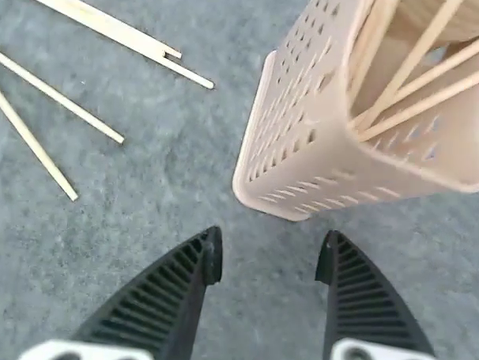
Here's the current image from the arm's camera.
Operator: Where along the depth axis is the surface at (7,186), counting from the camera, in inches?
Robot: 9.3 inches or so.
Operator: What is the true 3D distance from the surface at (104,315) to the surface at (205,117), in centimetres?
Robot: ~21.4 centimetres
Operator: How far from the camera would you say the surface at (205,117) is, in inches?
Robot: It's 11.2 inches away.
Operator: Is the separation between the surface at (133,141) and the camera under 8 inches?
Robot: No.
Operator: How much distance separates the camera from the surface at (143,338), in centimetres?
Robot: About 8.2 centimetres from the camera.
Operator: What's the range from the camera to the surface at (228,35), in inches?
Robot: Somewhere near 12.1 inches.
